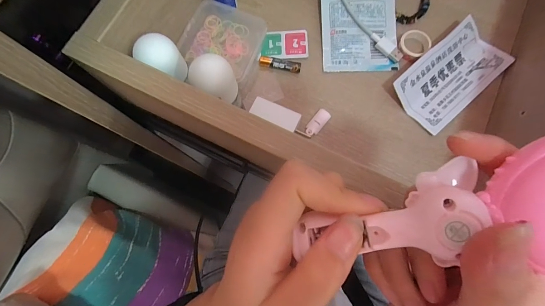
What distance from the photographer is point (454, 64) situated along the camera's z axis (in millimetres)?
275

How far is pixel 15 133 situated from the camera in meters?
0.375

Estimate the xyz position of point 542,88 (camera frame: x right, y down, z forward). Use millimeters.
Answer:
(218, -52, 215)

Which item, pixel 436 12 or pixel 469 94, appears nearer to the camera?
pixel 469 94

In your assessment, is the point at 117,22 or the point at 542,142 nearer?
the point at 542,142

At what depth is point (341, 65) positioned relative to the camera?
0.277 m

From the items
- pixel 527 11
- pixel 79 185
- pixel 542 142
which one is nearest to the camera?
pixel 542 142

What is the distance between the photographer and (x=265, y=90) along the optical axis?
27.5cm

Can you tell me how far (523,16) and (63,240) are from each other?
0.707 meters

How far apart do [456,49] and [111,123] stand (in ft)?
1.110

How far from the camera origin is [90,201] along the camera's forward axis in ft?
1.849

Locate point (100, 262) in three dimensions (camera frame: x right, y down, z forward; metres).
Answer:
(-0.283, 0.181, 0.440)

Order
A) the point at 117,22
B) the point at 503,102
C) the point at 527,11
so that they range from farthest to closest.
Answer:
the point at 527,11 → the point at 503,102 → the point at 117,22

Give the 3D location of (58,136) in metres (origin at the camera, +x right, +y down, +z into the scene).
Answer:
(-0.364, -0.029, 0.455)

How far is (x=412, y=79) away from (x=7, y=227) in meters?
0.576

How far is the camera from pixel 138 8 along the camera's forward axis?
203mm

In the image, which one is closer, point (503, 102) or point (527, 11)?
point (503, 102)

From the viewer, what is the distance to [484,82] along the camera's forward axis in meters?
0.269

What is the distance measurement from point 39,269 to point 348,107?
0.540 metres

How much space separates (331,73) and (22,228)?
0.523 metres

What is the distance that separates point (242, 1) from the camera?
0.969 feet

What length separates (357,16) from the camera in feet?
0.912

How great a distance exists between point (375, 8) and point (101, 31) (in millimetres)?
256
